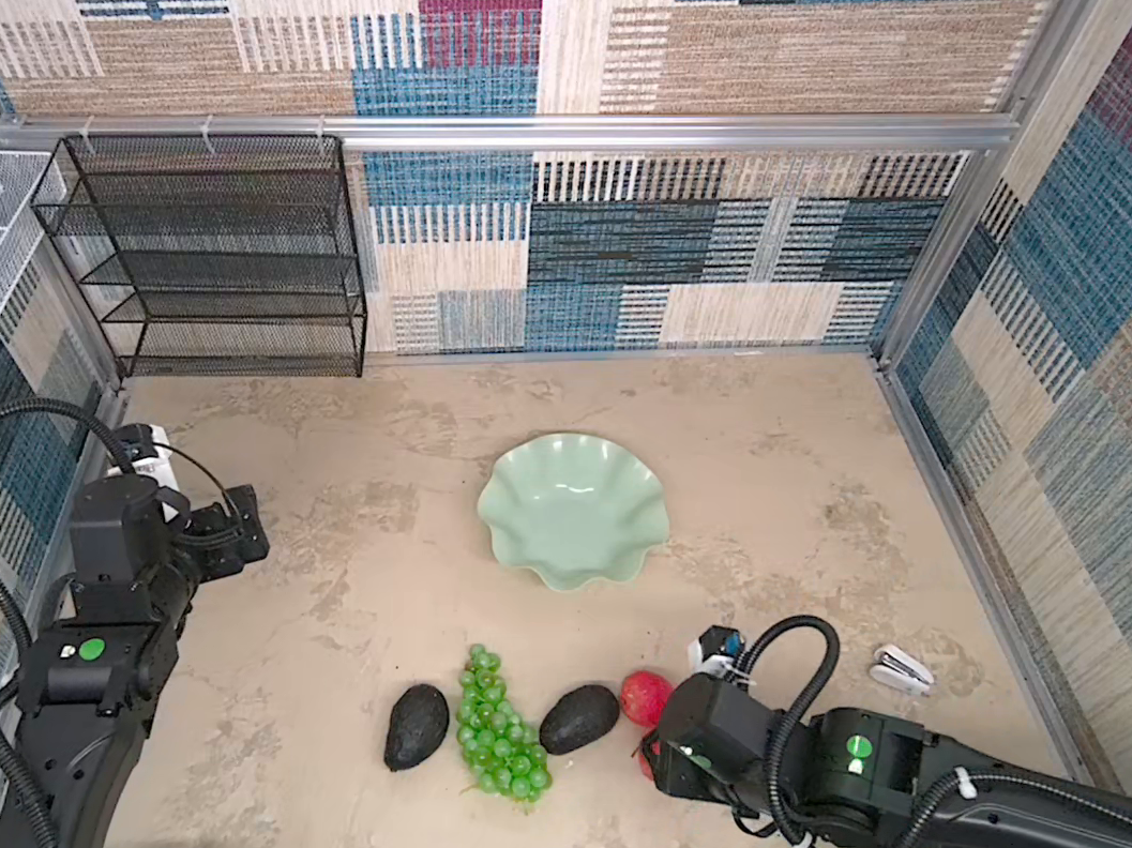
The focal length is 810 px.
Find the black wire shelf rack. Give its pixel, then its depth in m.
(197, 255), 1.125 m
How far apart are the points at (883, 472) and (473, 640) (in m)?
0.608
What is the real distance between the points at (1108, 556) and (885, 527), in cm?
23.0
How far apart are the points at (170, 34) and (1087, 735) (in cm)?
126.2
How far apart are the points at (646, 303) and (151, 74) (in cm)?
72.2
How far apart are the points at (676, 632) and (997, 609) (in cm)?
42.4
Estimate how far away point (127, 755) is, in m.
0.506
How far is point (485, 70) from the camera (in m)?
0.929
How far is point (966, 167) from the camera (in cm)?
103.5
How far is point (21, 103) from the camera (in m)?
0.944
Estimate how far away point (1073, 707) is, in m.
0.912
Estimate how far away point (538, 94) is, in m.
0.957
